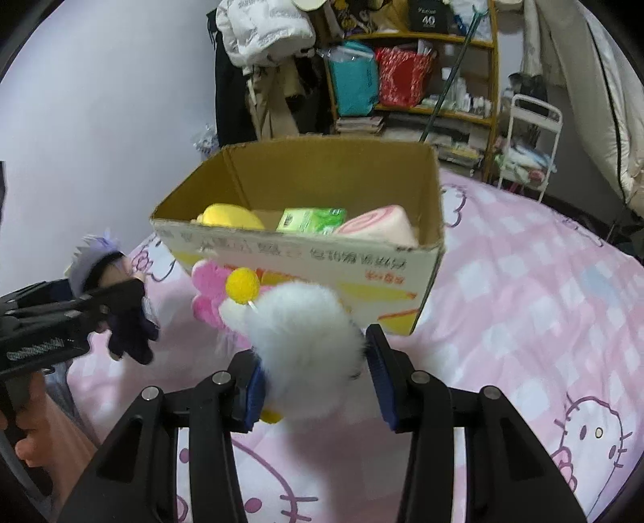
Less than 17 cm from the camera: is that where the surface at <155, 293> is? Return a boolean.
false
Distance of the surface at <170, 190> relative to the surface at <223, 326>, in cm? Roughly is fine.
approximately 116 cm
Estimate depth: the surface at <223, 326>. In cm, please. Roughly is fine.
approximately 19 cm
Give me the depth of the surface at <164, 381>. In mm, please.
approximately 198 mm
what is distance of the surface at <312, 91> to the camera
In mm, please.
approximately 975 mm
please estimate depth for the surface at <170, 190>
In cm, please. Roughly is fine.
approximately 103 cm
